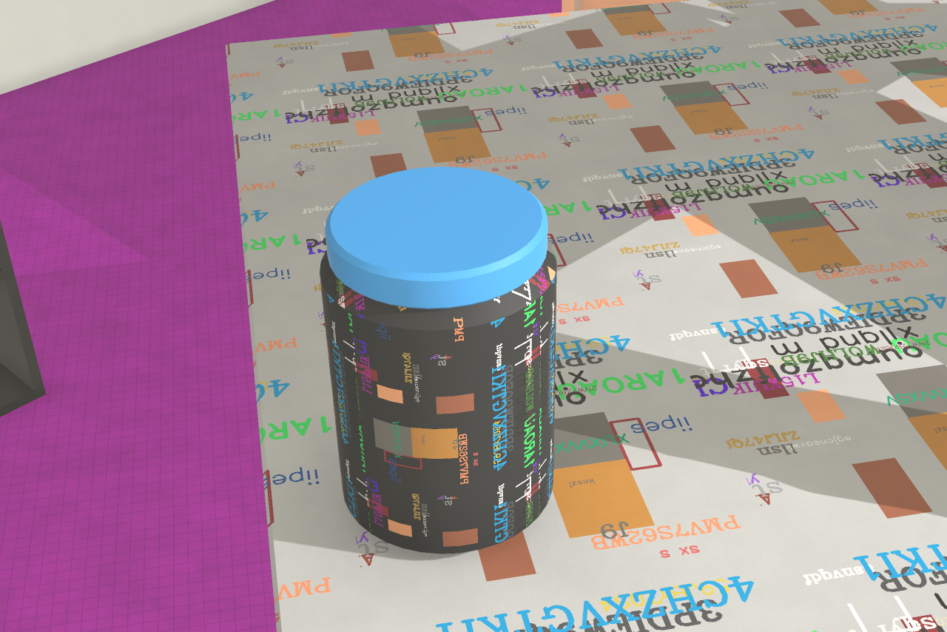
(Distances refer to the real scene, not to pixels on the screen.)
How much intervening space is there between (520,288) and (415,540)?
116mm

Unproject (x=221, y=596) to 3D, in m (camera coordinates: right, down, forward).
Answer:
(-0.337, 0.375, 1.741)

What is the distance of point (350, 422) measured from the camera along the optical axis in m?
0.497

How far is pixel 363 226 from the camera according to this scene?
18.62 inches

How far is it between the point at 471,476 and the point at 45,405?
68.73 inches

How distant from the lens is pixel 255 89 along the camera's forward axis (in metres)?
0.895

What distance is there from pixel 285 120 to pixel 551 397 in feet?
1.341

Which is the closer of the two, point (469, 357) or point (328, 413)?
point (469, 357)

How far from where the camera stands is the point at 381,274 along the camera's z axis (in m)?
0.449

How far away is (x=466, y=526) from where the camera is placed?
0.506 meters

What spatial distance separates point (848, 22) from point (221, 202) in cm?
184.3

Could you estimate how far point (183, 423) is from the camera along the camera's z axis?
2047 mm

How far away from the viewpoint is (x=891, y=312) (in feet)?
2.147

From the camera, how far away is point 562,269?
0.695m

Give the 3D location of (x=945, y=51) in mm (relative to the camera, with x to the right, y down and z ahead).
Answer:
(334, -188, 922)

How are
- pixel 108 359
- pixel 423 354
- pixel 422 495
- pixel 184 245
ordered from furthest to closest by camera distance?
pixel 184 245 → pixel 108 359 → pixel 422 495 → pixel 423 354

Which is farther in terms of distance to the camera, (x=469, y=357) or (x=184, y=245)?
(x=184, y=245)
